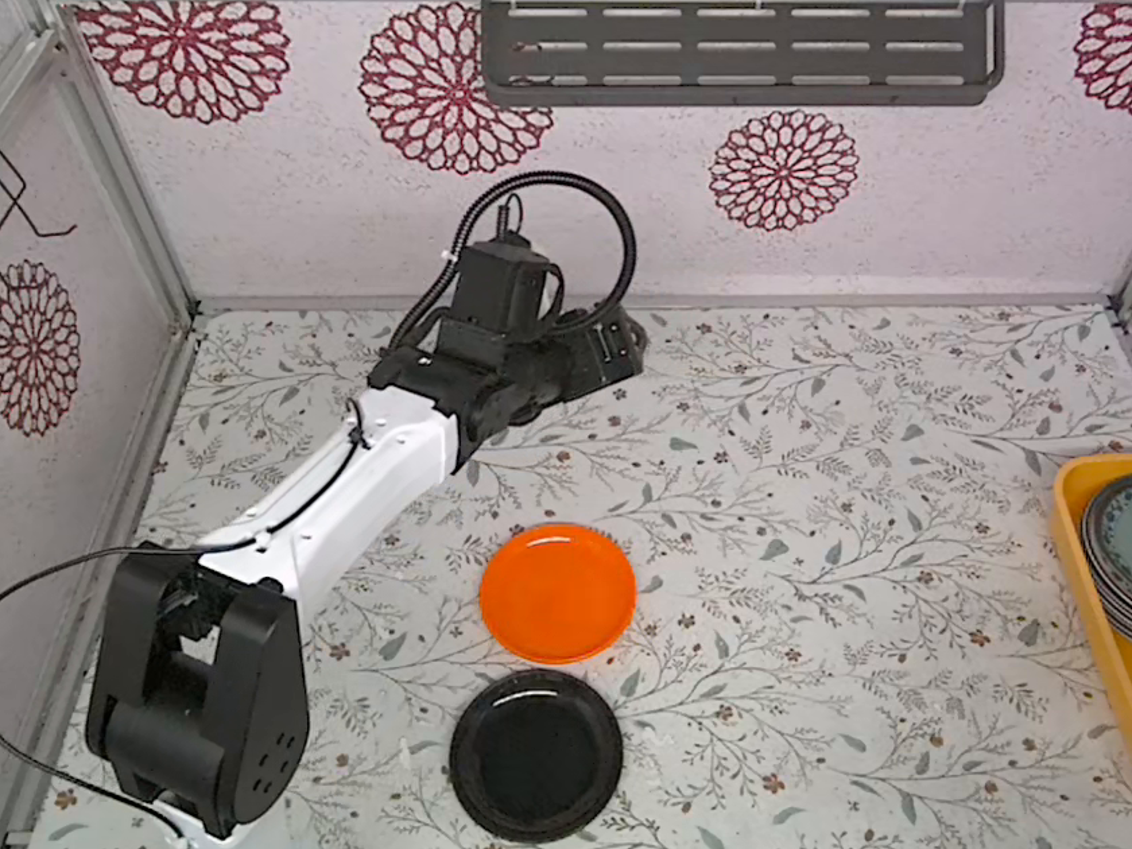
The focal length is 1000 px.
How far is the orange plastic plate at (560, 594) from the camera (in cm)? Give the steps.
Edges: (506, 541), (613, 647)
Real size ~ 15.0 cm
Apparent size = sqrt((613 - 506)**2 + (647 - 541)**2) = 151 px
Depth = focal length * real size / apparent size = 1000 * 15.0 / 151 = 99.3 cm
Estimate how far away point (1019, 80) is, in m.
1.06
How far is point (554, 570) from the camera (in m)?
1.00
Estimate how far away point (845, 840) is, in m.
0.84
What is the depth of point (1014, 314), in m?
1.25
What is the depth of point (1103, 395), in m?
1.16
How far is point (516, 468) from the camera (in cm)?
108.4
